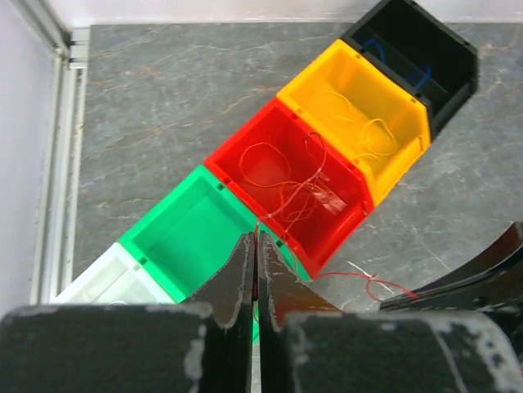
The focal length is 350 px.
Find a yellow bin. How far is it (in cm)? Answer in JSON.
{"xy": [367, 116], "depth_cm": 50.2}
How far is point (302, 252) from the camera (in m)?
0.382
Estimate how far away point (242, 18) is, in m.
0.536
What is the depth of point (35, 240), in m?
0.475
